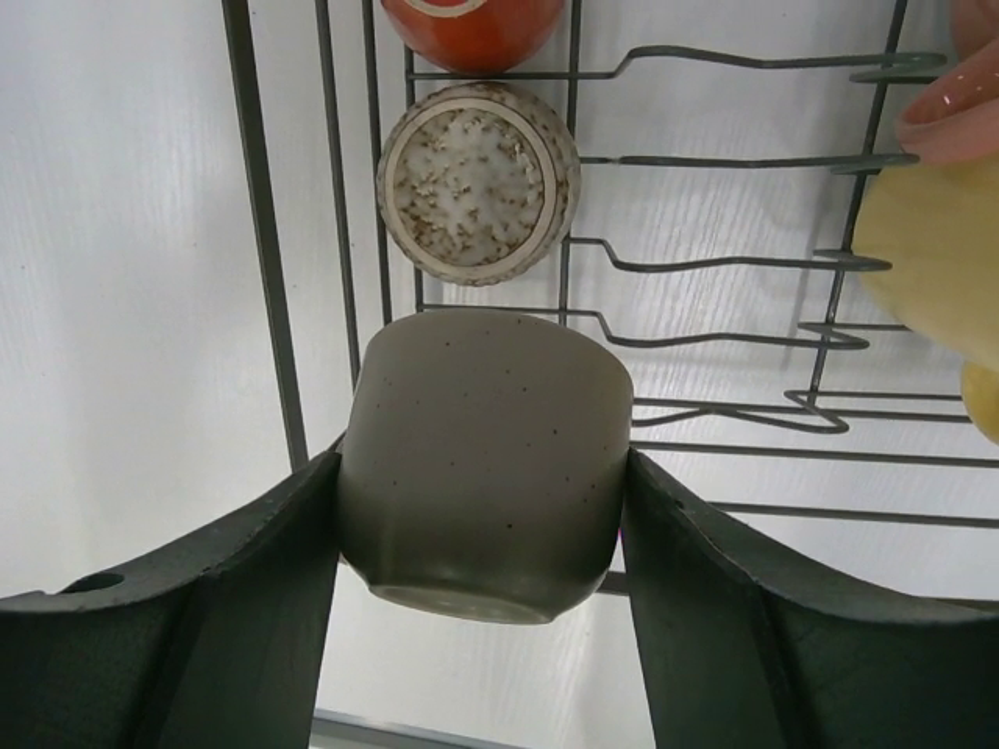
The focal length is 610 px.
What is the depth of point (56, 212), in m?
0.289
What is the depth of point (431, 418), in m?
0.114
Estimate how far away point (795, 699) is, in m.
0.062
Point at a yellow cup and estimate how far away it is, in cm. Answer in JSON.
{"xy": [937, 258], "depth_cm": 18.4}
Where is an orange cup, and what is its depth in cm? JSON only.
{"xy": [475, 24], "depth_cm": 17.7}
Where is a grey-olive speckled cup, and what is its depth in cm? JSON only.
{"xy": [486, 429], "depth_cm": 11.3}
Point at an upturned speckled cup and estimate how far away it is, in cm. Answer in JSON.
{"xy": [479, 183], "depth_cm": 20.4}
